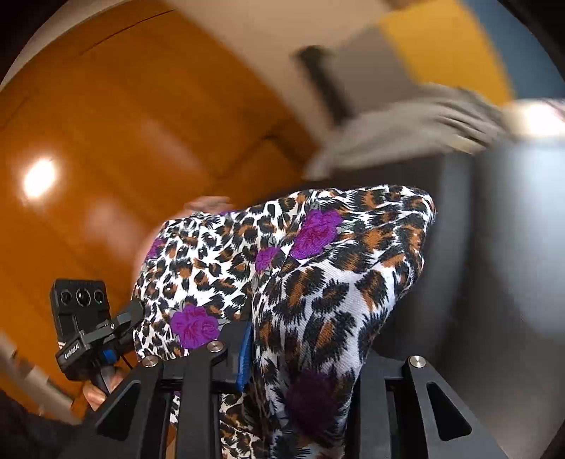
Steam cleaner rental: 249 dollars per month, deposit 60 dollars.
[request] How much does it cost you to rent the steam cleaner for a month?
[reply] The steam cleaner rental costs 249 dollars per month.
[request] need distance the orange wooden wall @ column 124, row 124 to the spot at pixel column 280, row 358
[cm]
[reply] 122.5
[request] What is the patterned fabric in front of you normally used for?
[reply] Making or wearing as clothing
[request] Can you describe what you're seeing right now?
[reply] A leopard-print cloth with purple flowers is bunched up in front of my gripper, with glossy orange-brown wood and some blurry fabric on a dark surface behind it.
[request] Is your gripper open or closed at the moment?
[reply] At least partly open
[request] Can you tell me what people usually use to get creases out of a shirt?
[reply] An iron
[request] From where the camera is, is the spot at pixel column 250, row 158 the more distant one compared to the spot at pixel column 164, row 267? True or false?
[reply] true
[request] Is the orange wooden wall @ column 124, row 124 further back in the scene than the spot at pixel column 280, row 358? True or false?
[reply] true
